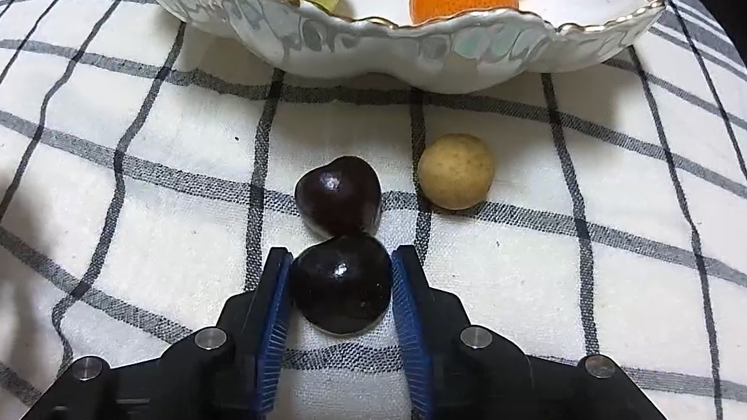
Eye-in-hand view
**Question:** Toward the small tan longan located at (x=457, y=167) in the image: is the dark round fruit located at (x=340, y=280) moved up or down? Return JSON.
**Answer:** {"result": "up"}

**Question:** The dark round fruit located at (x=340, y=280) is the destination. Which way should the small tan longan located at (x=457, y=167) be pushed: left or right? Return JSON.
**Answer:** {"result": "left"}

**Question:** In terms of width, is the small tan longan located at (x=457, y=167) larger than 1.1cm? Return JSON.
**Answer:** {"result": true}

